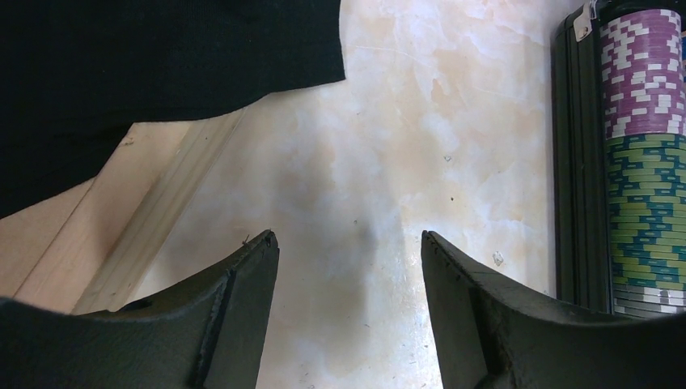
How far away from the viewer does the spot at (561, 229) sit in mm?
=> 196 millimeters
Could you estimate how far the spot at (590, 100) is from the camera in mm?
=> 184 millimeters
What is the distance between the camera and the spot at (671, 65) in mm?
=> 175 millimeters
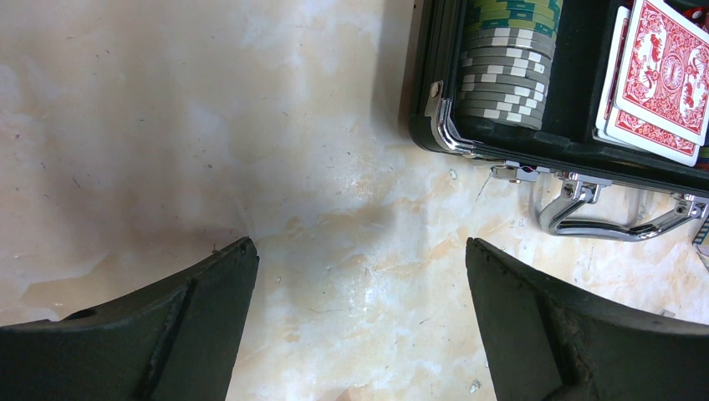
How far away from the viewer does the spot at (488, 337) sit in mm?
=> 122 millimeters
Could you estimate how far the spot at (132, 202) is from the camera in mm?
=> 136 millimeters
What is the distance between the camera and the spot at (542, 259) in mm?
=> 223 millimeters
